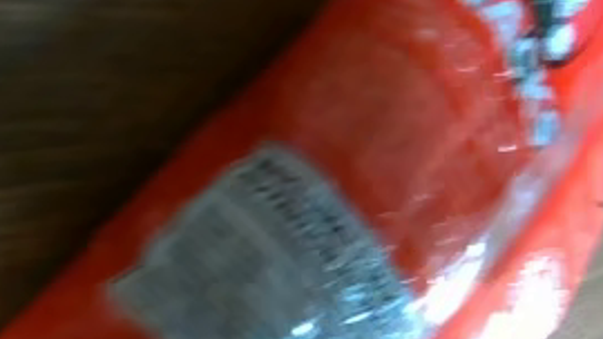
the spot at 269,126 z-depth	3.9 in
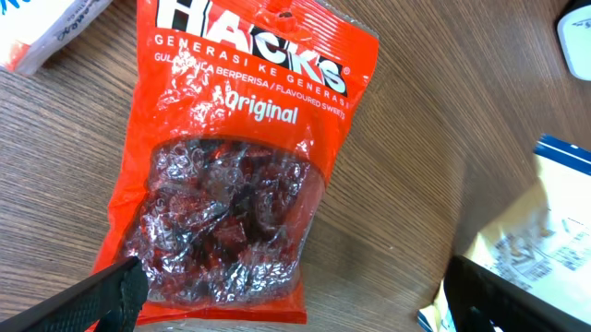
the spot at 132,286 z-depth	3.5 in
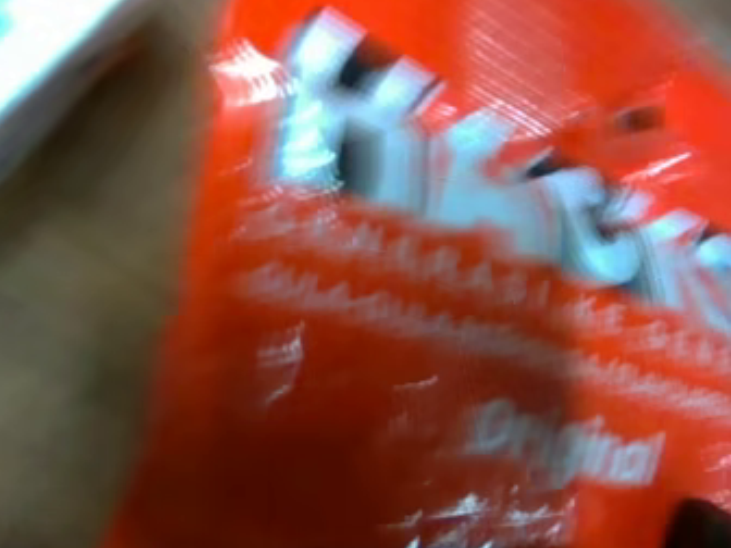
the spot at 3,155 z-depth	2.9 in
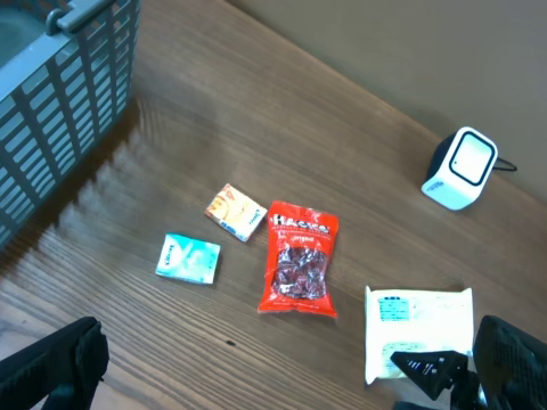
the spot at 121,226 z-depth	19.9 in
